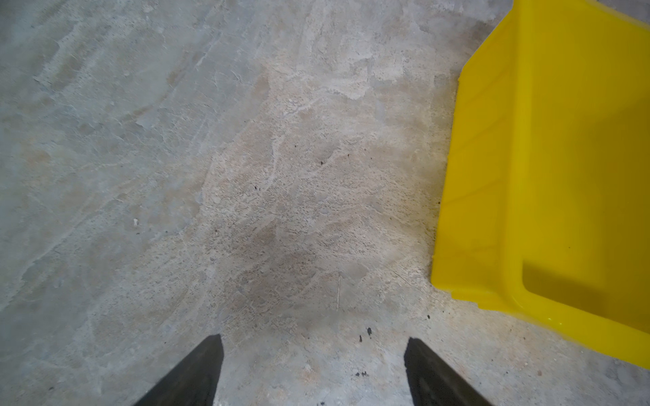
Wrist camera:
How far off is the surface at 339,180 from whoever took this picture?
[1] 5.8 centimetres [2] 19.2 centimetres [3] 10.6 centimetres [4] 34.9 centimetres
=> [2] 19.2 centimetres
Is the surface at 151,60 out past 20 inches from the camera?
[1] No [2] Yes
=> [1] No
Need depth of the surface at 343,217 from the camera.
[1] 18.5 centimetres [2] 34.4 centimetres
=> [1] 18.5 centimetres
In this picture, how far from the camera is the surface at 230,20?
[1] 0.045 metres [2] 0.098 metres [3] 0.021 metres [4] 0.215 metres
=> [4] 0.215 metres
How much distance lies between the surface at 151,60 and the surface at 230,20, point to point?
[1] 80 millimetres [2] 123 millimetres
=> [1] 80 millimetres
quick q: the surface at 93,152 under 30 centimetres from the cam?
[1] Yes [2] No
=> [1] Yes
